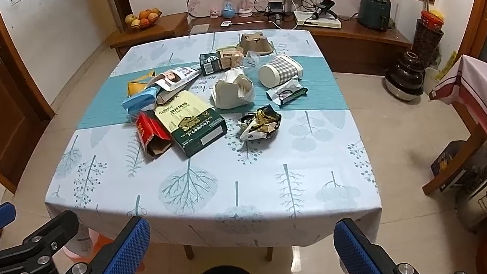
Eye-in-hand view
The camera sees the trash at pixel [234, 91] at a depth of 46.2 cm.
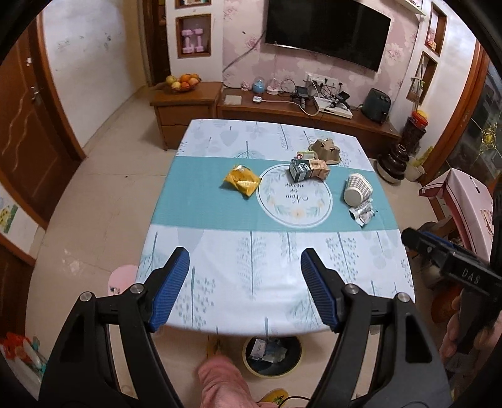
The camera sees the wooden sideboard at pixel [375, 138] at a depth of 153.5 cm.
